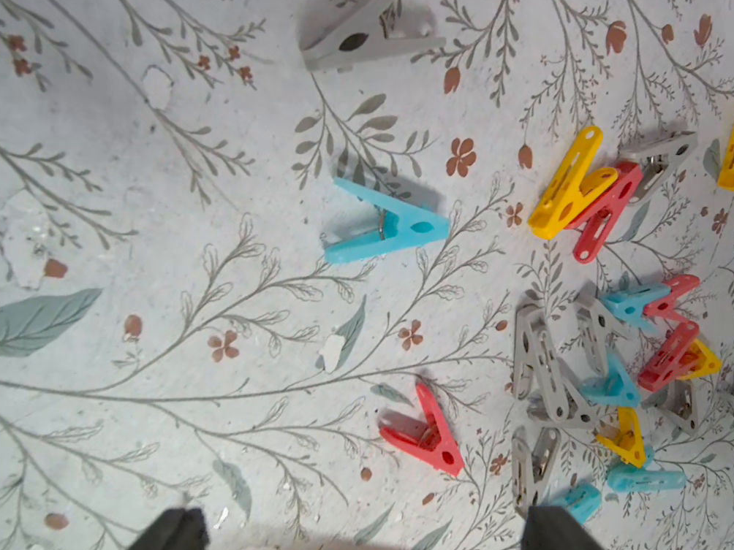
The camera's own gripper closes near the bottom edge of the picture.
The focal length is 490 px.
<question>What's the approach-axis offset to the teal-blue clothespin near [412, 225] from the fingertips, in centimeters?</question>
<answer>12.0 centimeters</answer>
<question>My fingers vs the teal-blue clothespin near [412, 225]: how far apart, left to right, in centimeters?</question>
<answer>right 1.5 centimeters</answer>
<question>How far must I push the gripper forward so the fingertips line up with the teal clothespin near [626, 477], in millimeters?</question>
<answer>182 millimeters</answer>
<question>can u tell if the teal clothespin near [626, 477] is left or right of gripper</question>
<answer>right</answer>
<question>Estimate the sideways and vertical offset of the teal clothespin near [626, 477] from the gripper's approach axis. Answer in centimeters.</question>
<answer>right 17.9 centimeters, down 20.0 centimeters</answer>
